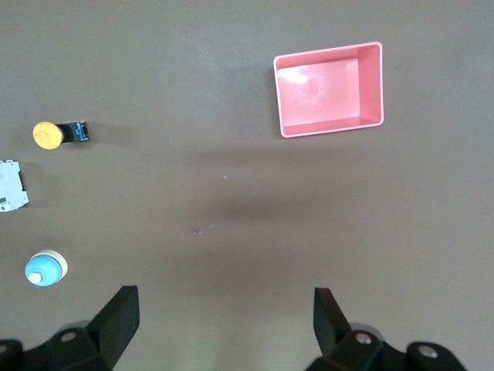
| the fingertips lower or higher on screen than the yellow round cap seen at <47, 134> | lower |
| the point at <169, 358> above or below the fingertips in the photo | below |
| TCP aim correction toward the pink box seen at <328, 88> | right by 0.14 m, up by 0.18 m |
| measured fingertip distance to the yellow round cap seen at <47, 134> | 0.40 m |
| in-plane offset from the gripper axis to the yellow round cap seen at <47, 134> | left by 0.27 m, up by 0.10 m |
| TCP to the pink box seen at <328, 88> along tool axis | 0.33 m |
